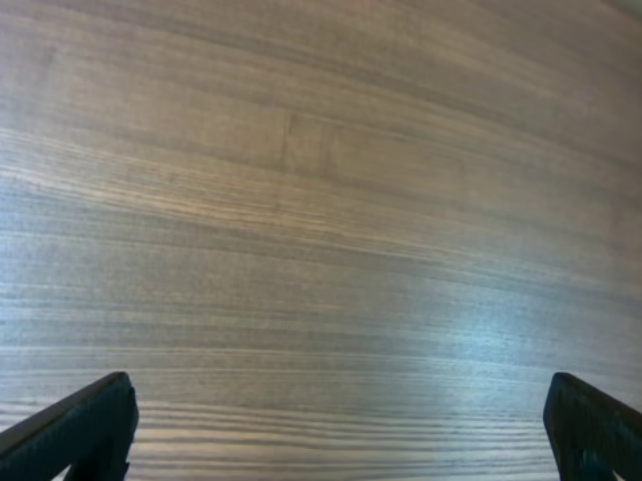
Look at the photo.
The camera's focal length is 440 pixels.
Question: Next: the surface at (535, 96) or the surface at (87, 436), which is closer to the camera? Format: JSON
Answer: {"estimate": "surface at (87, 436)"}

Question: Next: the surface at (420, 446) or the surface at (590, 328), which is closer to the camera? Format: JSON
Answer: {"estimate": "surface at (420, 446)"}

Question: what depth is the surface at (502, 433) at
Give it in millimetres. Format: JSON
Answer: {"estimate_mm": 349}

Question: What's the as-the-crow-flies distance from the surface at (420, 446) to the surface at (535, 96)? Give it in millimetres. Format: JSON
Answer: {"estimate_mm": 368}

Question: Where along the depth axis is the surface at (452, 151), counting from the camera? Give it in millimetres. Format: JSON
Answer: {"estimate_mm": 394}

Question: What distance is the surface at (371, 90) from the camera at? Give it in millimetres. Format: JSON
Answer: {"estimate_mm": 377}

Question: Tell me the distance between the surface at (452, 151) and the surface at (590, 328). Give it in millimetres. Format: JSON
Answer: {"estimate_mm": 220}

